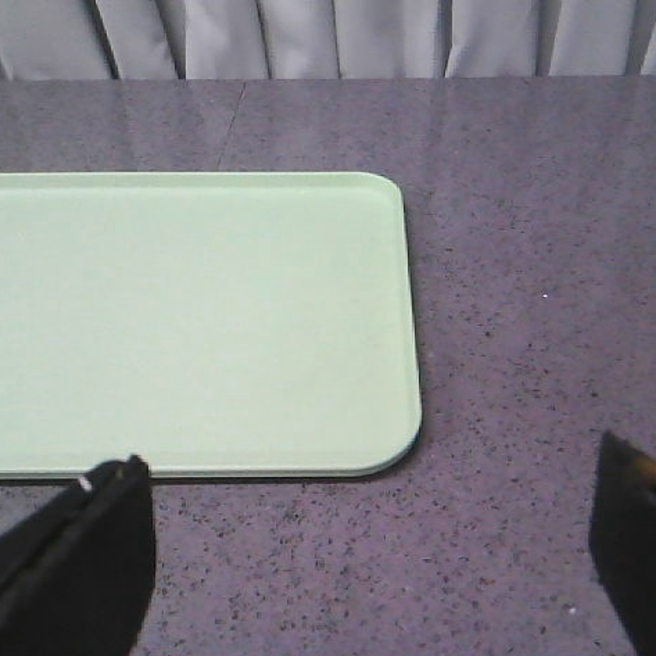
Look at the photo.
<question>How far should the end effector advance along its axis to be level with the tray at pixel (210,325), in centimetres? Digits only.</question>
<answer>27.0</answer>
<question>Work out how far left or right the tray at pixel (210,325) is from the claw. (Unit: centimetres) Digits only. Use signs: + is left.</question>
<answer>+8.9</answer>
